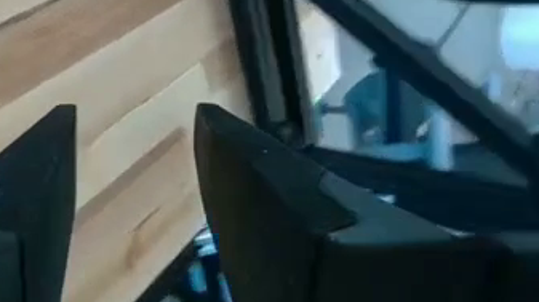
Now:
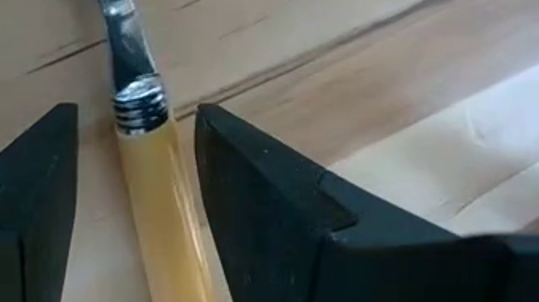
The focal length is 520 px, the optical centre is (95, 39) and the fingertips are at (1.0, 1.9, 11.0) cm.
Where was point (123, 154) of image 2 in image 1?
out of view
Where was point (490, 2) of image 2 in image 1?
[42, 21]
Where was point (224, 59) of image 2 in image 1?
out of view
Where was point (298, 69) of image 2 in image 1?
out of view
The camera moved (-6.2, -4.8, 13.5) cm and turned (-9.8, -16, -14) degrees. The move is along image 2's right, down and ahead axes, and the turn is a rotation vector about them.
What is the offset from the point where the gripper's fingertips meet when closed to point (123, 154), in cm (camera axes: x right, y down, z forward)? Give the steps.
Match in image 1: out of view, so can't triangulate
Depth by eye ≈ 11.0 cm
Right of the camera = (x − centre x) × depth / focal length = (123 − 95) × 11.0 / 520 = 0.6 cm
Down from the camera = (y − centre y) × depth / focal length = (154 − 39) × 11.0 / 520 = 2.4 cm
Offset = (right, down, depth) − fingertips = (0.6, 2.4, 11.0) − (1.0, 1.9, 11.0) = (-0.4, 0.5, 0.0) cm
Would closing now pinch that exact spot? yes
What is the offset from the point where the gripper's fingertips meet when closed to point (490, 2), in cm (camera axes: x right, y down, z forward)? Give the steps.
Match in image 1: (42, 21)
Lens distortion: small
Corrected for the turn = (42, 21) rotated by (9.8, 16, 14) degrees = (205, -65)
Disparity in x = 205 − 490 = -285 px
Pixels from centre = 205 − 95 = 110 px
Depth = (focal length × move right − pixels from centre × move ahead) / disparity = (520 × (-6.2) − 110 × 13.5) / (-285) = (-3224 − 1485) / (-285) = -4709 / (-285) = 16.5 cm
Right of the camera ≈ 12.7 cm
Down from the camera ≈ -1.2 cm
Offset = (right, down, depth) − fingertips = (12.7, -1.2, 16.5) − (1.0, 1.9, 11.0) = (11.7, -3.1, 5.5) cm
Would closing now pinch that exact spot? no
